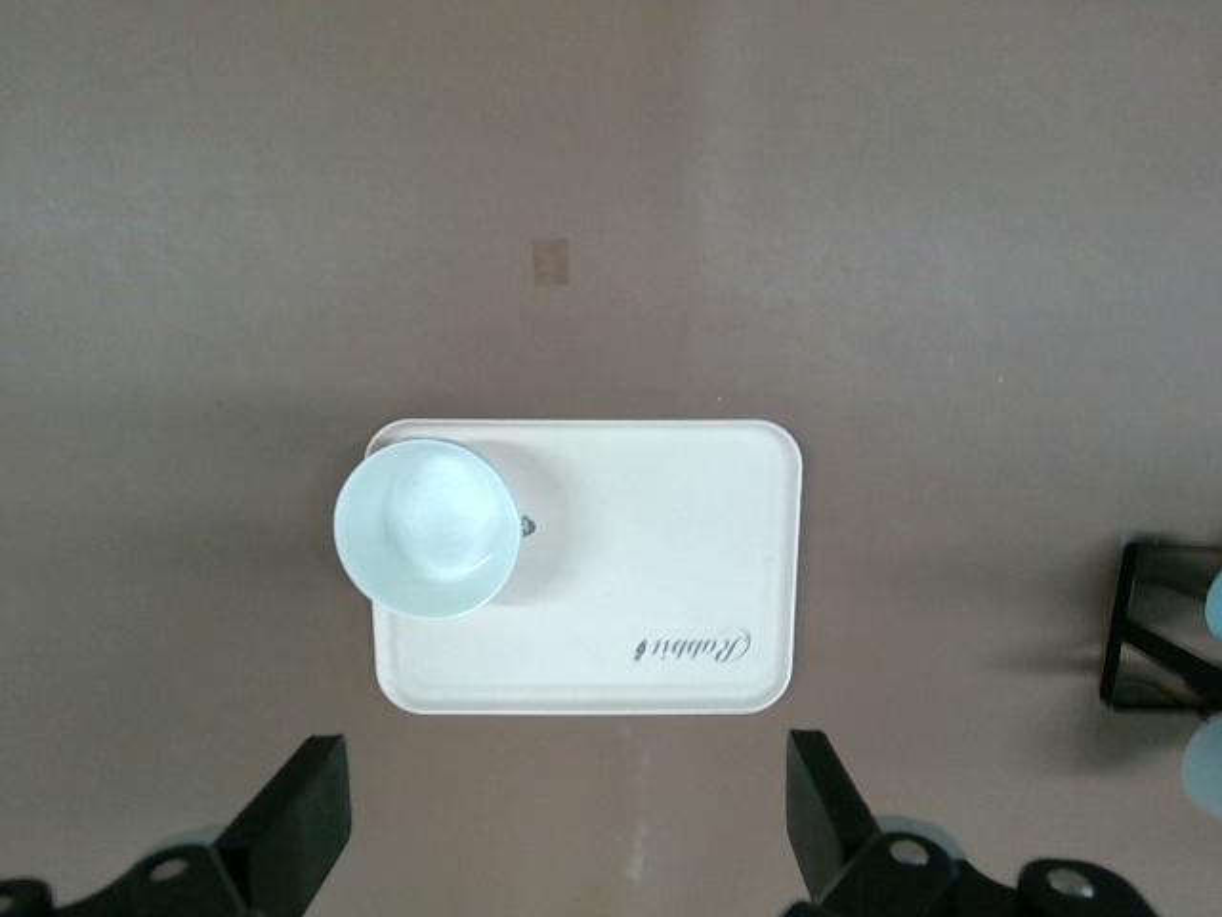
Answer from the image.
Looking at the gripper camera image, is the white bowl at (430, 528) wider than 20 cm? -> nope
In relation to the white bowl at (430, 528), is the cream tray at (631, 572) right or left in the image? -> right
